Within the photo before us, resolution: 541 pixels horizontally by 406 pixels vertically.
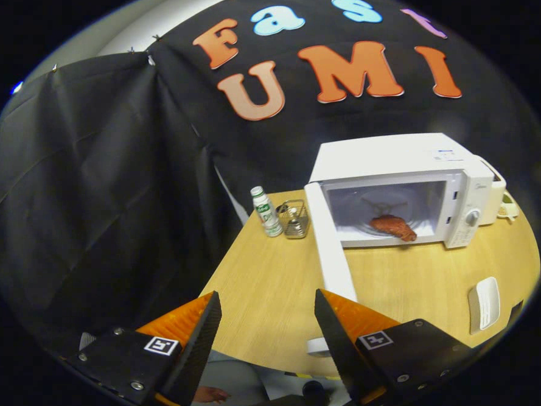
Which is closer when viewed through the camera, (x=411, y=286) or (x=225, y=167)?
(x=411, y=286)

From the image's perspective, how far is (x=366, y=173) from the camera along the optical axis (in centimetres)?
36.0

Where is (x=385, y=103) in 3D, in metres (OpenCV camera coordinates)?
(0.442, -0.444, 0.578)

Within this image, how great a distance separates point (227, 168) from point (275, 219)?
22.17 inches

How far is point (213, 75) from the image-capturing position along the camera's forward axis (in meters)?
0.721

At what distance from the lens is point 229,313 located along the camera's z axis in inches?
17.07

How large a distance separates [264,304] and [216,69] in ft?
3.475

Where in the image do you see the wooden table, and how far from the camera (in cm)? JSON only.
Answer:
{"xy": [269, 278], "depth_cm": 50.5}

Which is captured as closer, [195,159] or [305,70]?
[305,70]

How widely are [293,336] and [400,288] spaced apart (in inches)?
10.69

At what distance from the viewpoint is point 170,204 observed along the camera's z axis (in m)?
0.759

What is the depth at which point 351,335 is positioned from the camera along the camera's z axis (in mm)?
73

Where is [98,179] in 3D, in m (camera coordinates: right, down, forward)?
(-0.572, -0.103, 0.478)

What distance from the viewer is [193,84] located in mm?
747

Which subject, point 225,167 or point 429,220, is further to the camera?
point 225,167

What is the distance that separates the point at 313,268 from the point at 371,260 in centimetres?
15.6

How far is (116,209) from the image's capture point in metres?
0.534

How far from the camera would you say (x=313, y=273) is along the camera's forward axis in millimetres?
472
